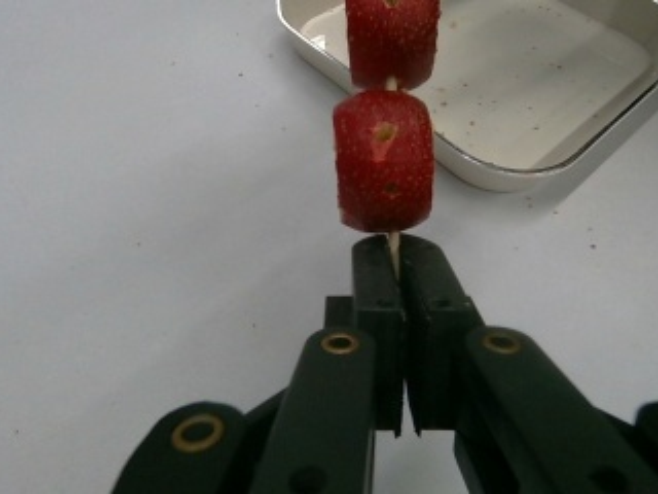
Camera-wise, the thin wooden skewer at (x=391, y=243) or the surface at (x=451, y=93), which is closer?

The thin wooden skewer at (x=391, y=243) is closer.

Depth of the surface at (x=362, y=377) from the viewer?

Looks like 0.062 meters.

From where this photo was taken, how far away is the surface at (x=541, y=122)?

Depth: 0.184 meters.

